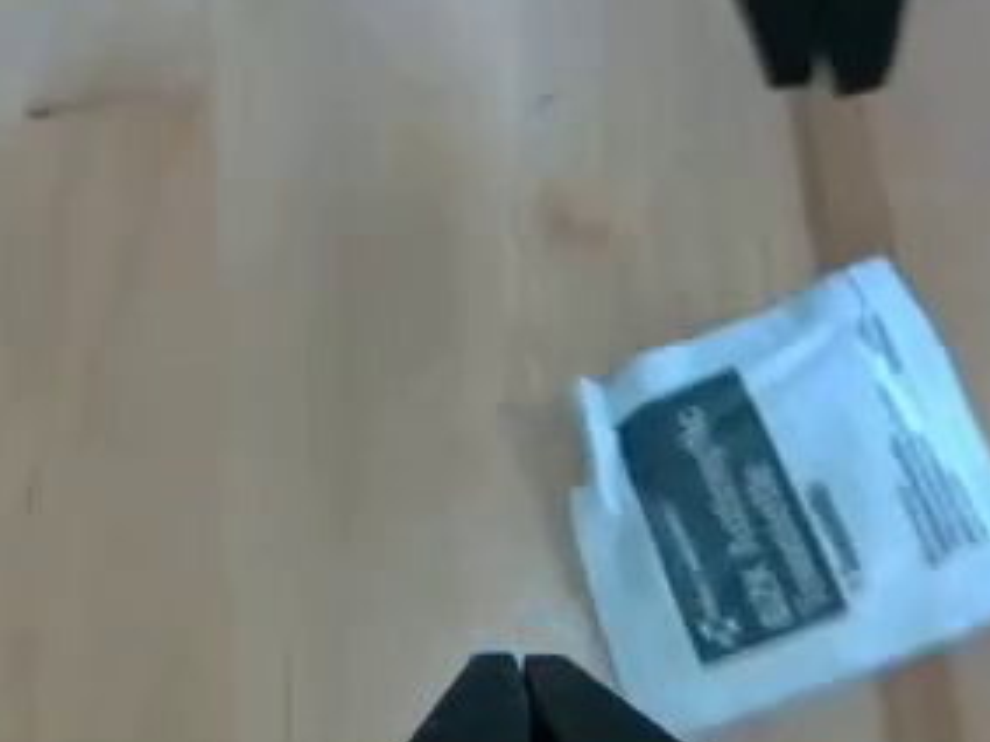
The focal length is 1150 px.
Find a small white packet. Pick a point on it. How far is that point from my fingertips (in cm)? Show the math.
Where the fingertips would meet: at (547, 721), depth ≈ 10.9 cm
Small white packet: at (802, 530), depth ≈ 15.0 cm
Forward = object depth - fingertip depth = 15.0 - 10.9 = 4.1 cm
Right of the fingertips ≈ 3.8 cm
Down from the fingertips ≈ -1.8 cm
Straight-line distance = sqrt(forward^2 + right^2 + down^2) = sqrt(4.1^2 + 3.8^2 + (-1.8)^2) = 5.9 cm
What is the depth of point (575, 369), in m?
0.161
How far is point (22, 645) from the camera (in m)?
0.171
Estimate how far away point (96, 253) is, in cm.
18.1
